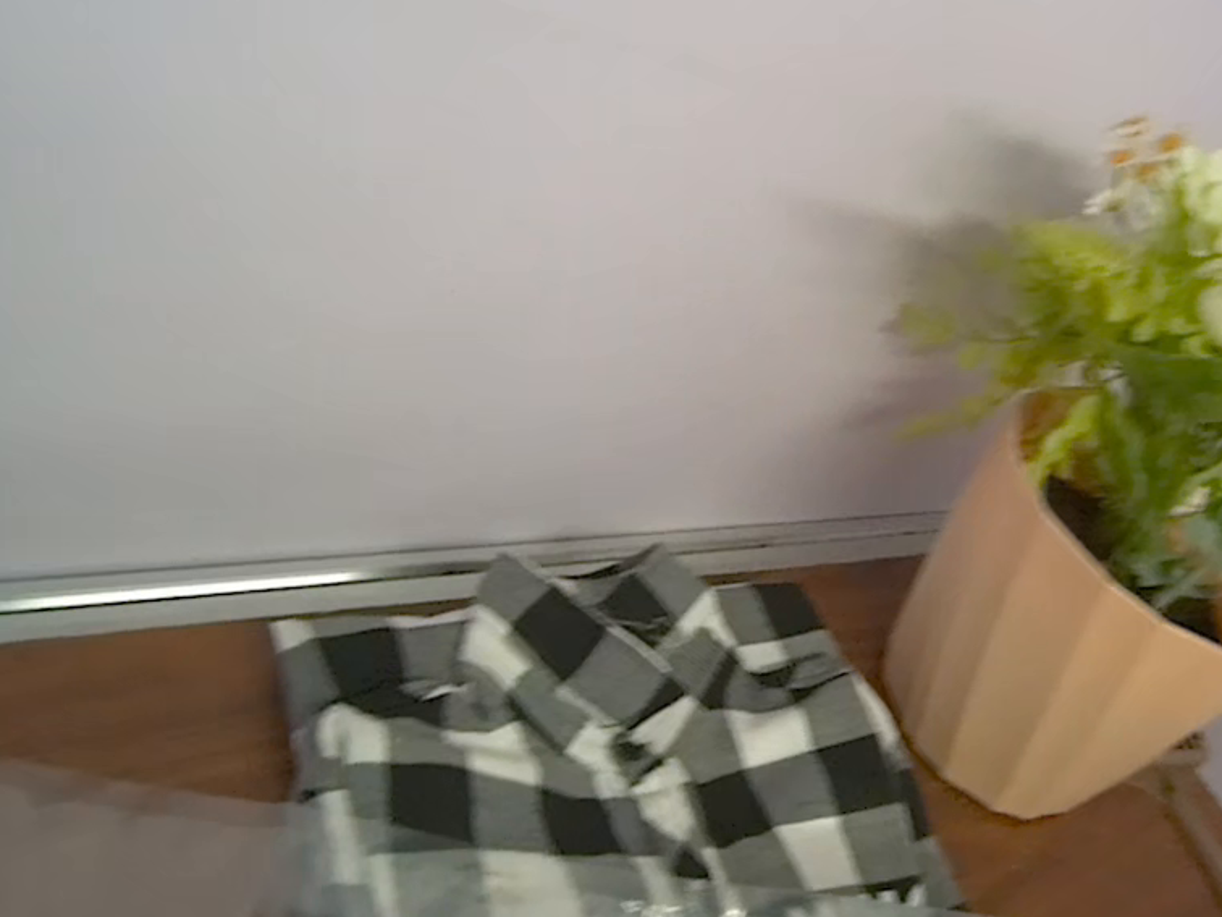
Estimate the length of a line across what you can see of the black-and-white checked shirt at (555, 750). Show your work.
Physical size ≈ 29.4 cm
Edge pixels: (296, 779), (889, 715)
Size in the image = √((889 − 296)² + (779 − 715)²) = 596 px
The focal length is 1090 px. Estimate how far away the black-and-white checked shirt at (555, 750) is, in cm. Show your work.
Depth = focal length × physical size / size in the image = 1090 × 29.4 / 596 = 53.8 cm
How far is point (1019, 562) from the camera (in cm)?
55.1
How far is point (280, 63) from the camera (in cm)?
38.3
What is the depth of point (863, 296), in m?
0.62
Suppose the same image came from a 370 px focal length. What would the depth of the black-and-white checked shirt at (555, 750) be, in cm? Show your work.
Depth = focal length × physical size / size in the image = 370 × 29.4 / 596 = 18.3 cm
